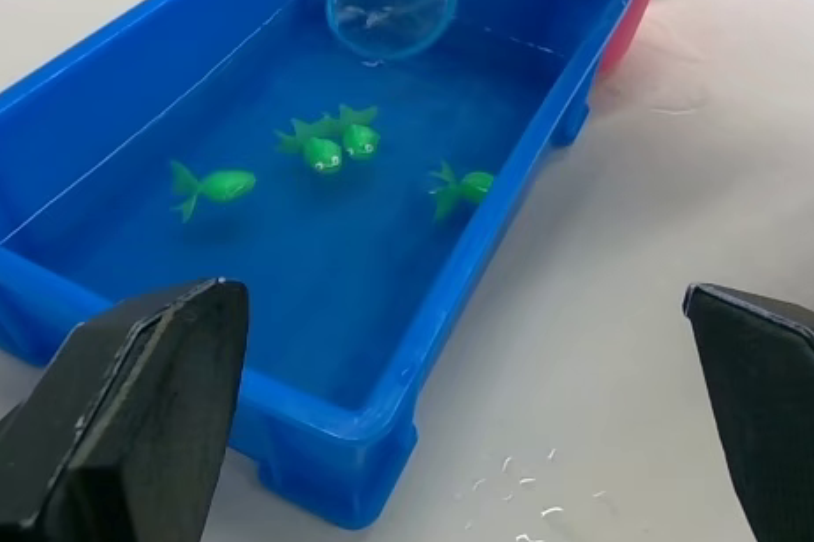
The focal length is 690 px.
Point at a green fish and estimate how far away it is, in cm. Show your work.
Position in the image: (229, 185)
Edge pixels: (175, 190), (251, 190)
Apparent span = 251 - 175 = 76 px
Actual span ≈ 3.2 cm
Depth = focal length × actual span / apparent span = 690 × 3.2 / 76 = 29.1 cm
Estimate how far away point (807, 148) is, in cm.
41.7
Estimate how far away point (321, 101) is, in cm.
35.8
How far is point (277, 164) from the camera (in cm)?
32.3
